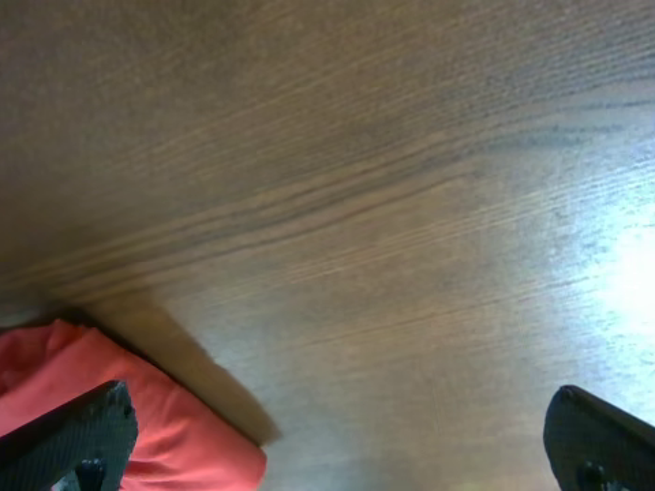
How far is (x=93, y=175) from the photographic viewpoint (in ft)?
0.798

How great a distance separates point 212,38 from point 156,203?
9.4 cm

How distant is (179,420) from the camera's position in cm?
29.4

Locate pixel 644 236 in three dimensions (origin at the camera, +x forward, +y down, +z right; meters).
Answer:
(0.212, -0.004, 0.157)

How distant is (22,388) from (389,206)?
0.241 m

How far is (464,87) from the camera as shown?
19.4cm

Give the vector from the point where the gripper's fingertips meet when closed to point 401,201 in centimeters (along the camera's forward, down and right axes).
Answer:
(12.8, -5.7, 3.5)

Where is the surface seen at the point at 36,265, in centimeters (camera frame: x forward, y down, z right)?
(28.0, 1.2, -18.2)

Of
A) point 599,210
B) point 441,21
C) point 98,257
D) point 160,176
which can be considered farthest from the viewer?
point 98,257

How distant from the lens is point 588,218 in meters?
0.213

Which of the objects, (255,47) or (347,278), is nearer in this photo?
(255,47)

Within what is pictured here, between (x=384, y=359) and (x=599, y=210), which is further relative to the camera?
(x=384, y=359)

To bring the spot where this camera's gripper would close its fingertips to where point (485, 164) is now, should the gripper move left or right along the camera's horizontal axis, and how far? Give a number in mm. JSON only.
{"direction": "right", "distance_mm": 72}

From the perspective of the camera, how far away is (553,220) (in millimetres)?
215

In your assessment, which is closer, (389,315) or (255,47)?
(255,47)

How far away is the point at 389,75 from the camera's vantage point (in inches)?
7.72

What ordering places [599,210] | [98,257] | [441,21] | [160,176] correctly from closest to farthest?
[441,21] → [599,210] → [160,176] → [98,257]

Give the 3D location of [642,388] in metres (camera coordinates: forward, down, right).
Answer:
(0.254, 0.084, 0.186)

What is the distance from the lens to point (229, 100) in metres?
0.212

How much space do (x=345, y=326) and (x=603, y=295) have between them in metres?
0.142

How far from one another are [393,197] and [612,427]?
161 millimetres

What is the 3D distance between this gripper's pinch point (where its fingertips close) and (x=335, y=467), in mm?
268

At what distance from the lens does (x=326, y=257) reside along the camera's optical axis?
245mm

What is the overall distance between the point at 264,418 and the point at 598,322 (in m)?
0.223

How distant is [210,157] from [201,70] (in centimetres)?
4.2

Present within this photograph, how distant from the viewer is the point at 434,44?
187 millimetres

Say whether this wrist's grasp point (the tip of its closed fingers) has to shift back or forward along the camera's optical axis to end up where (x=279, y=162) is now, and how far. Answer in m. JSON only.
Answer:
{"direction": "forward", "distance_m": 0.128}
